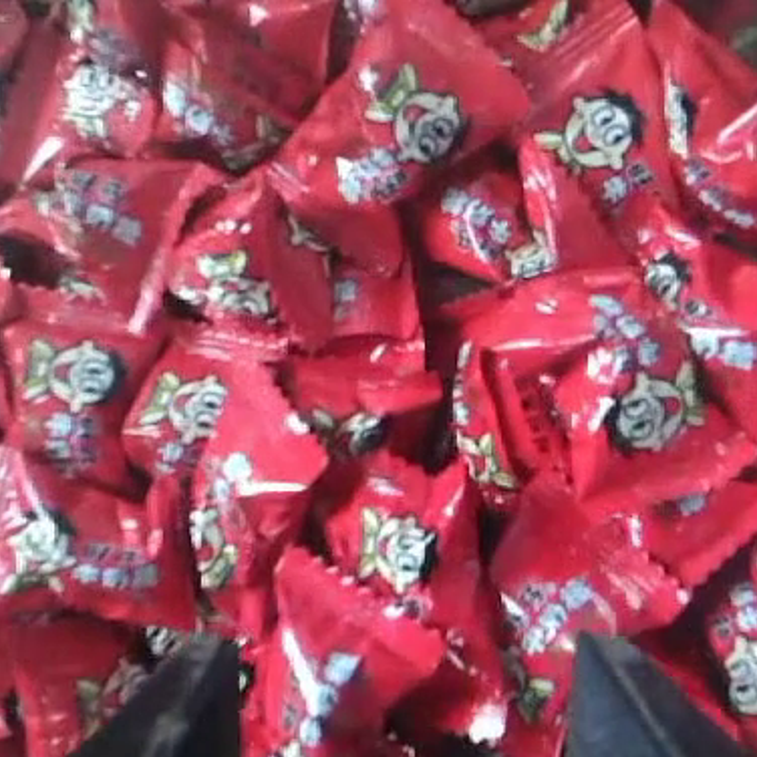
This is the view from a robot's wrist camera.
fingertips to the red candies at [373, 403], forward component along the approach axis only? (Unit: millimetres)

56

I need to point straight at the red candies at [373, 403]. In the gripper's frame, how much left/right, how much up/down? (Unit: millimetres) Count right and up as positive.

-5, 20

